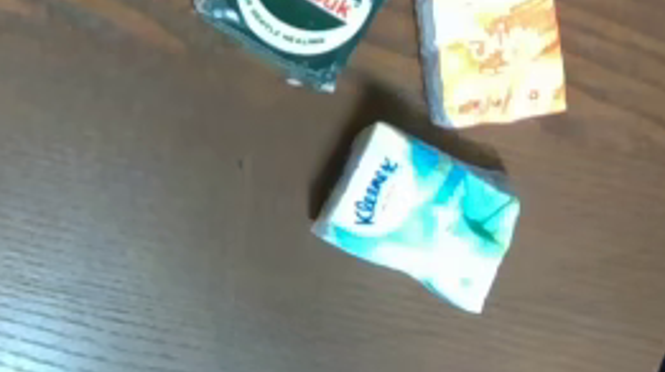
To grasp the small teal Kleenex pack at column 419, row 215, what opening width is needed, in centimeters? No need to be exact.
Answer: 5
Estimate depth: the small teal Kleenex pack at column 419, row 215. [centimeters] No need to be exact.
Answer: 32
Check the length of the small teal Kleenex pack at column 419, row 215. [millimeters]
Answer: 72
